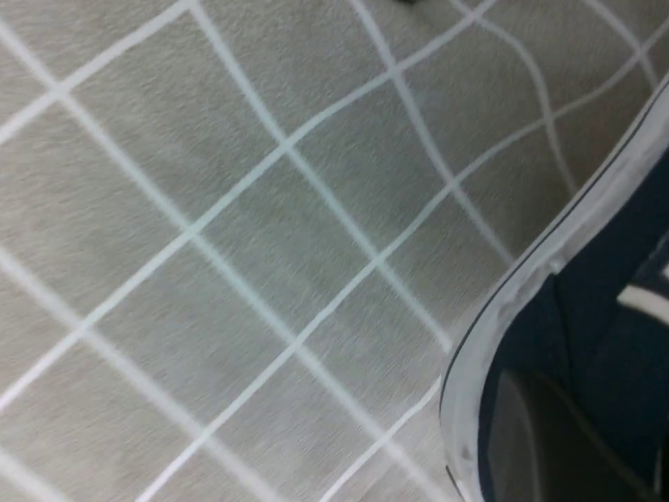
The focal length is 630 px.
How far back from the lens is pixel (506, 363)?
a: 68 mm
b: 44 mm
c: 105 mm
=> c
Determine whether pixel (397, 451) or pixel (51, 328) is closer to the camera.
a: pixel (51, 328)
b: pixel (397, 451)
=> a
What's the depth to pixel (433, 77)?
a: 201 mm
b: 121 mm
=> a
Please tell me the depth of pixel (331, 465) as seen from the camera.
a: 418 mm
b: 206 mm
c: 50 mm
d: 101 mm
=> b
From this vantage point, how far off is pixel (353, 457)?
a: 363 mm
b: 209 mm
=> b
How far away from the viewer does pixel (388, 79) sit?
a: 41 mm
b: 419 mm
c: 194 mm
d: 90 mm
=> c
How far is pixel (388, 79) from pixel (506, 363)?
a: 57 mm
b: 115 mm
=> b
